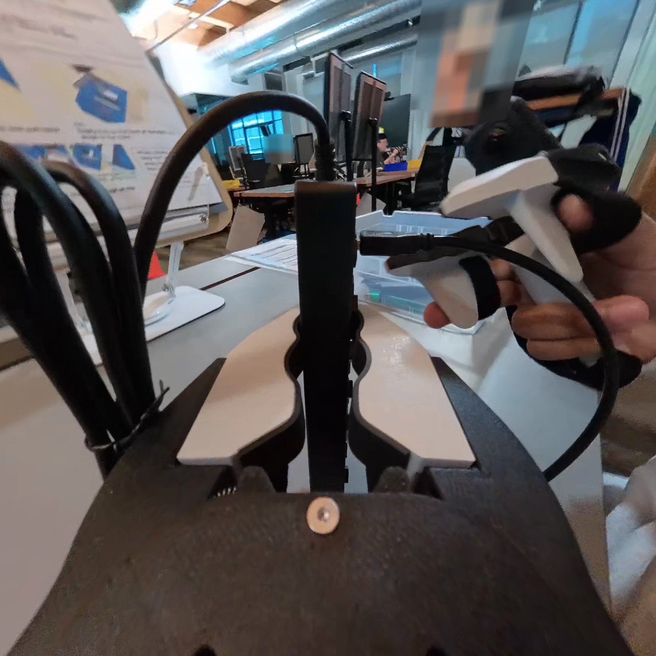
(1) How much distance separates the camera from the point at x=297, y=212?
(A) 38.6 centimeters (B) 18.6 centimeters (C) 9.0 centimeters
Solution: C
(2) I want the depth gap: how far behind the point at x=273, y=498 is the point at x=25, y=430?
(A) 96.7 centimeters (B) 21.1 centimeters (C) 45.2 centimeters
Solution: B
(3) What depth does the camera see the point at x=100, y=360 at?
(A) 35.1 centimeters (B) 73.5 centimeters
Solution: A
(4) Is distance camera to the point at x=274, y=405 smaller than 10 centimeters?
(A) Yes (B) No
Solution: A
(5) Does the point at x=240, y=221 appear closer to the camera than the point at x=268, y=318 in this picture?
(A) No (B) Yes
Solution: A
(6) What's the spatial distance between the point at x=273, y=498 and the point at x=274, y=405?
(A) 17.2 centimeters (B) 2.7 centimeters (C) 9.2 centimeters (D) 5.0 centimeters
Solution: B
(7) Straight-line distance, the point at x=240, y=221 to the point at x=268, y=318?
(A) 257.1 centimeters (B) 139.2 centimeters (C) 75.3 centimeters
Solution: A
